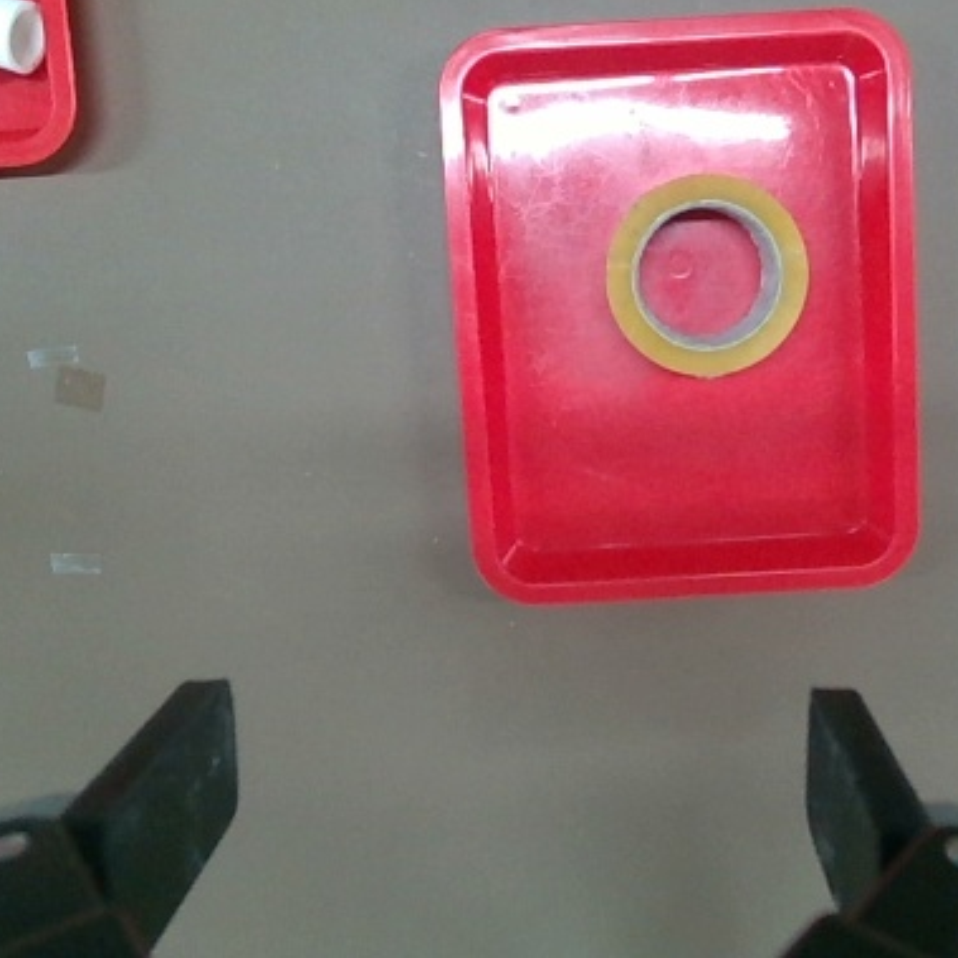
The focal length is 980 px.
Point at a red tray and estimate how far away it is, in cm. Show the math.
Position in the image: (625, 476)
Endpoints: (671, 22), (704, 592)
Span in the image = sqrt((704 - 671)^2 + (592 - 22)^2) = 571 px
Physical span: about 33.0 cm
Depth = focal length * physical span / span in the image = 980 * 33.0 / 571 = 56.6 cm
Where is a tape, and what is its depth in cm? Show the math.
Position in the image: (686, 352)
Endpoints: (707, 175), (707, 377)
Span in the image = 377 - 175 = 202 px
Physical span: about 11.3 cm
Depth = focal length * physical span / span in the image = 980 * 11.3 / 202 = 54.8 cm
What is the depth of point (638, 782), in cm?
62.8
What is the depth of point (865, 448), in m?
0.597
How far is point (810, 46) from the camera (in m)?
0.556
